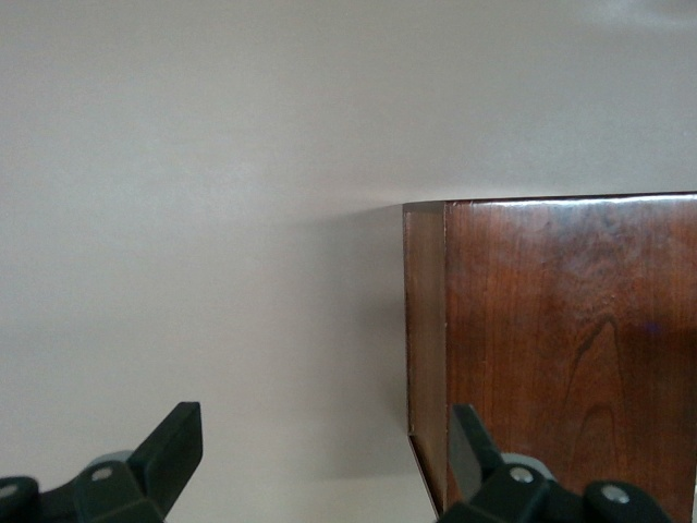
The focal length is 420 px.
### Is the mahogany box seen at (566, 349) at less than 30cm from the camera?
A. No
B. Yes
A. No

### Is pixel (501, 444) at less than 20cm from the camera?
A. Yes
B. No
B. No

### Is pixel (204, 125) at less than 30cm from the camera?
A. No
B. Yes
A. No

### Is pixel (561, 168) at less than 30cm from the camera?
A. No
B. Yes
A. No

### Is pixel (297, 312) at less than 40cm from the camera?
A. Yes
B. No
B. No

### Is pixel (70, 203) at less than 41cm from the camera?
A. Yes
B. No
B. No

